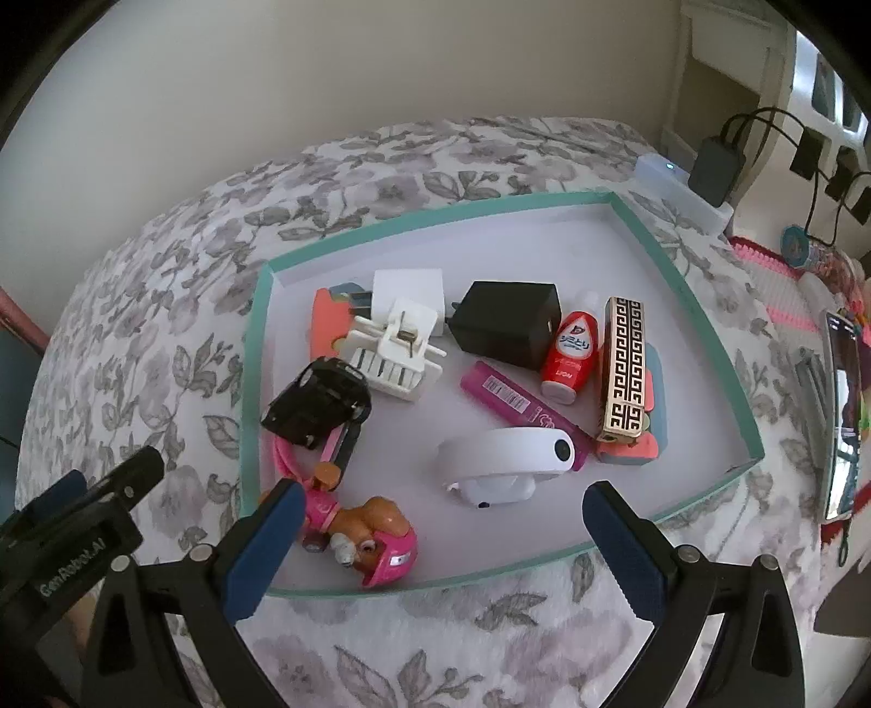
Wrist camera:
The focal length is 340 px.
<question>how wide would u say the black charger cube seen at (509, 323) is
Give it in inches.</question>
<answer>2.2 inches</answer>
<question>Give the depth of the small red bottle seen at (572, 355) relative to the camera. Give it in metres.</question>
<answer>Close to 0.170 metres.</answer>
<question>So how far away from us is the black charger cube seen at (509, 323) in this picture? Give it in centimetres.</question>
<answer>16.3 centimetres.</answer>
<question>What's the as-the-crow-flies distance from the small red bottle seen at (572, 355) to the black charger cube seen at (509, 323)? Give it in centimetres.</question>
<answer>About 4.0 centimetres apart.</answer>
